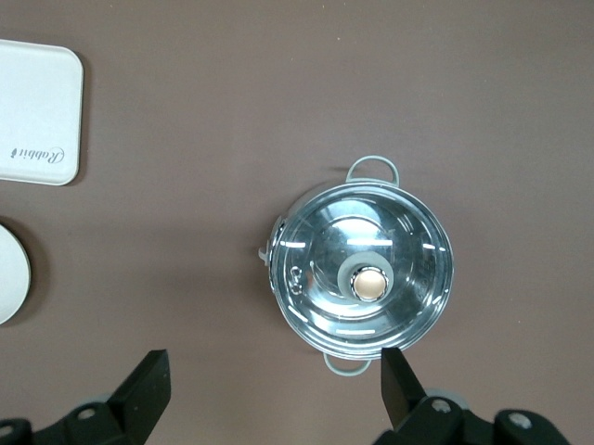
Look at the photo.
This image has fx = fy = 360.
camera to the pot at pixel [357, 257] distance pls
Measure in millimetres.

458

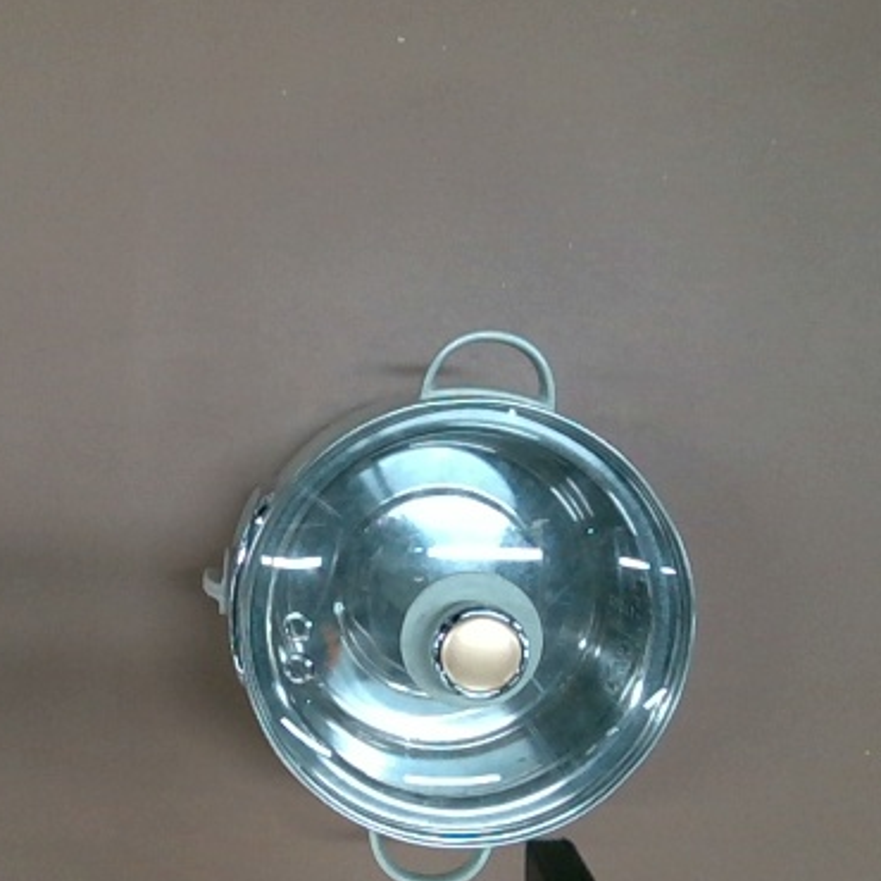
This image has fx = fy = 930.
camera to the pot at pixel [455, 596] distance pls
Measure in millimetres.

458

